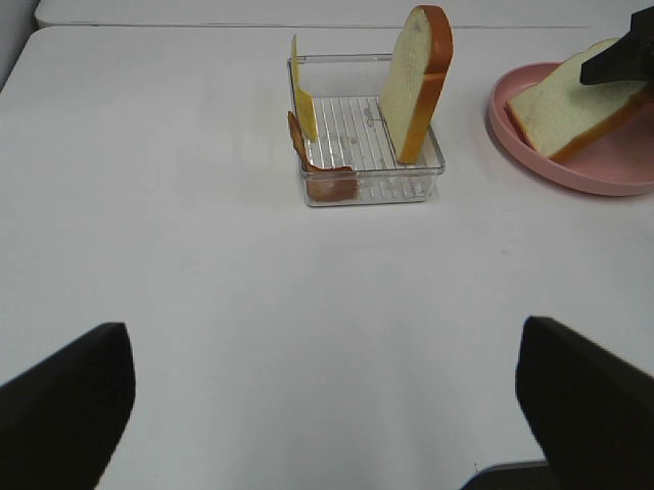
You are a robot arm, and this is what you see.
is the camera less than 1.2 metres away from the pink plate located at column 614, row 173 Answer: yes
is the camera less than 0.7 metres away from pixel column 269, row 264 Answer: yes
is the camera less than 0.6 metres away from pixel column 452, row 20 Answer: no
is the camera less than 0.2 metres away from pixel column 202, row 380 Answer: no
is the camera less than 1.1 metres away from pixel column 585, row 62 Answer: yes
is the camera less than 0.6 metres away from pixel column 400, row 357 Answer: yes
